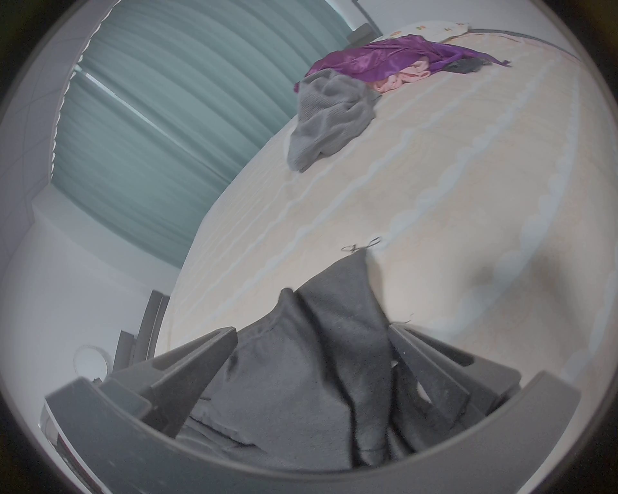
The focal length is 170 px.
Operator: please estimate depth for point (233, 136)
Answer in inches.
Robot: 45.6 in.
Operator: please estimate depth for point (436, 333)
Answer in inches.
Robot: 2.8 in.
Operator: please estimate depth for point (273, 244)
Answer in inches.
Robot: 9.0 in.
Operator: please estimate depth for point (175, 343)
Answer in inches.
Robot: 14.1 in.
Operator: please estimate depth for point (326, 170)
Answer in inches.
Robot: 9.1 in.
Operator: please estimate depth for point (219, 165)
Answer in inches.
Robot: 51.3 in.
